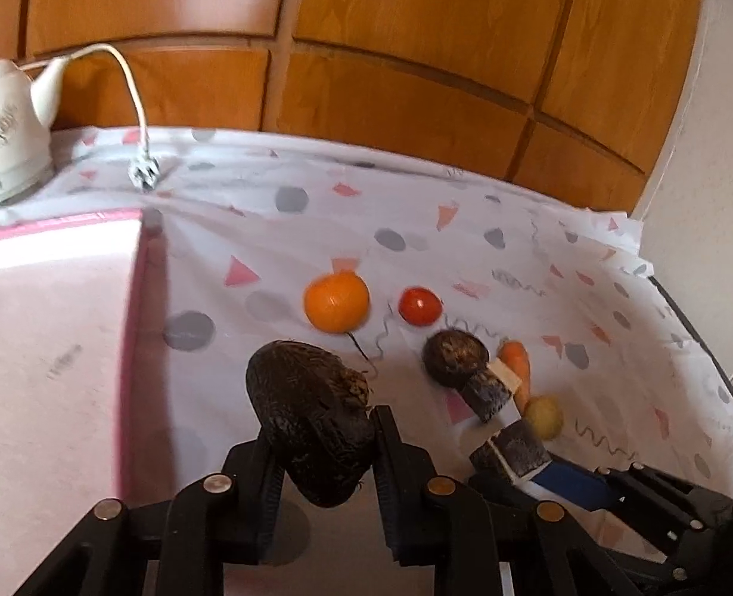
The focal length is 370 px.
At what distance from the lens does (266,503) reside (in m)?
0.074

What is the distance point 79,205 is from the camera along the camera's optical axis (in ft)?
0.804

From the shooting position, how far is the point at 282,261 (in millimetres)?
264

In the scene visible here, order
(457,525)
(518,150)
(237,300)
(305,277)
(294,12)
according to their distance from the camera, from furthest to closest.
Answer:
(518,150), (294,12), (305,277), (237,300), (457,525)

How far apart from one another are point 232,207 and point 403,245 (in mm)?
163

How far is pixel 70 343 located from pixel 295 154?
1.190ft

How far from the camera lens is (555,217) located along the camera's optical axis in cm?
55.6

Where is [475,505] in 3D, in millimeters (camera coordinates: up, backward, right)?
(-45, -69, 25)

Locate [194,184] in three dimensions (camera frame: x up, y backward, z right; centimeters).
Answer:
(11.8, -33.1, -17.2)

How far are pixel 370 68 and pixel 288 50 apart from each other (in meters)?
0.108

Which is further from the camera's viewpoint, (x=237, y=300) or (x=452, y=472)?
(x=237, y=300)

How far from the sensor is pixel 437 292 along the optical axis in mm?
297

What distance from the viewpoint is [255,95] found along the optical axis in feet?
1.322

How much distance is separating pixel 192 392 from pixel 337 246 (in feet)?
0.598

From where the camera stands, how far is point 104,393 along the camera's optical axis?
5.57 inches

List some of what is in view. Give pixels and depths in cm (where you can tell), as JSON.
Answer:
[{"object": "dark rough fruit", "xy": [316, 415], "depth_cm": 8.8}, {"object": "pink tray", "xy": [134, 332]}]

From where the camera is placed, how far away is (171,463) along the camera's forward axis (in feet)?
0.428
